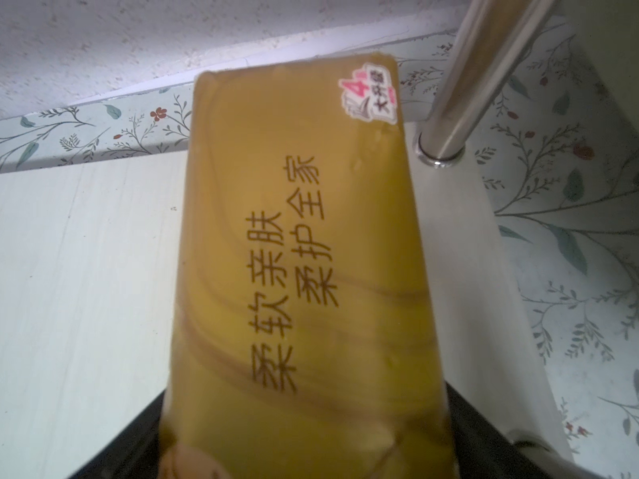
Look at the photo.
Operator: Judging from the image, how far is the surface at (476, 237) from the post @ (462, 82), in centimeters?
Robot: Roughly 7.6 centimeters
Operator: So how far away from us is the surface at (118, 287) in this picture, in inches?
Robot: Roughly 6.2 inches
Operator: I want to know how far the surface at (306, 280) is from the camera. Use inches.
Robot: Roughly 2.7 inches
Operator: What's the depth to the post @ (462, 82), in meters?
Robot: Roughly 0.127 meters
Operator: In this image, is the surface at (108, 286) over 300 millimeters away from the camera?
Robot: No
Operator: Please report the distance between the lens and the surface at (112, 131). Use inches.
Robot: Roughly 11.2 inches
